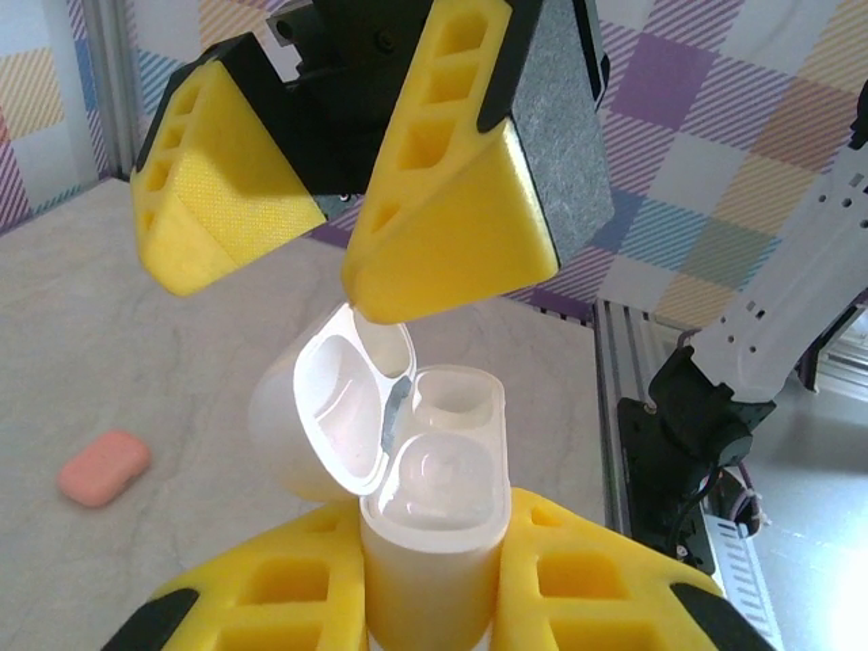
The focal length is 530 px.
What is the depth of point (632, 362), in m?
0.68
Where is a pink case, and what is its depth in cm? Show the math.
Pixel: (106, 467)
Opposite edges: (85, 448), (124, 489)
Apparent size = sqrt((124 - 85)^2 + (489 - 448)^2) = 57 px
Actual size ≈ 4.3 cm
Depth = focal length * actual size / apparent size = 530 * 4.3 / 57 = 40.0 cm
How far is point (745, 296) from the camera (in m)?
0.41
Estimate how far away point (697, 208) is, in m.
0.69
